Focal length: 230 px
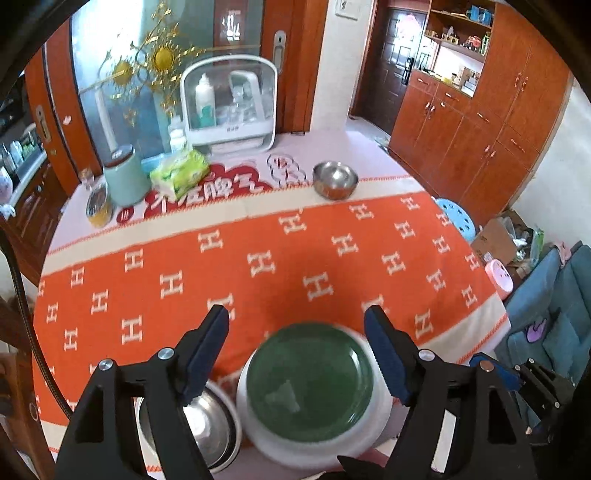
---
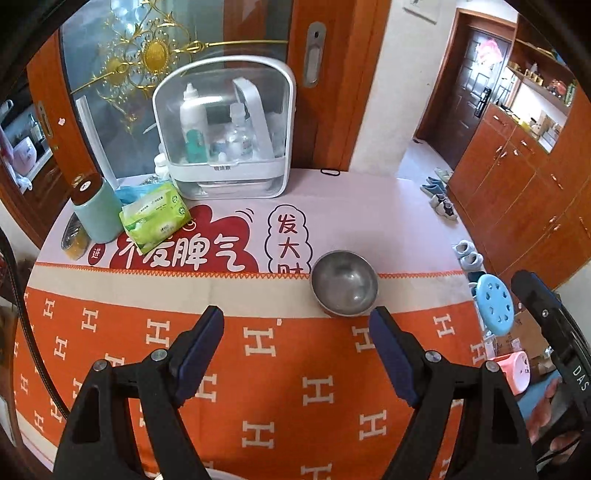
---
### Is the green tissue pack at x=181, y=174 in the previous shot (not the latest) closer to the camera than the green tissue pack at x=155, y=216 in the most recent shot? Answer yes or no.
No.

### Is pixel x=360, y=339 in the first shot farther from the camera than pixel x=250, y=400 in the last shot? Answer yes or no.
Yes.

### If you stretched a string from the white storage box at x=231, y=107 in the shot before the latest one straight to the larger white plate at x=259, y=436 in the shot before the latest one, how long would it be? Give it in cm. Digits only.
70.9

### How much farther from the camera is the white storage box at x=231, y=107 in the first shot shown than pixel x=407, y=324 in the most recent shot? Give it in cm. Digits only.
15.7

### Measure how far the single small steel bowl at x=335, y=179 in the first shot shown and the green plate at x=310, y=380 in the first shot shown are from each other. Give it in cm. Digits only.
44.5

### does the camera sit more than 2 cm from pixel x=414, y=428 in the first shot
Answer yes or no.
Yes.

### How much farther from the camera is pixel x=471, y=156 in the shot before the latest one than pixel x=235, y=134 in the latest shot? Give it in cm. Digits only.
90.5

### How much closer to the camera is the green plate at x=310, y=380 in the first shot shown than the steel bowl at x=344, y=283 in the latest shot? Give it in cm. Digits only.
8.8

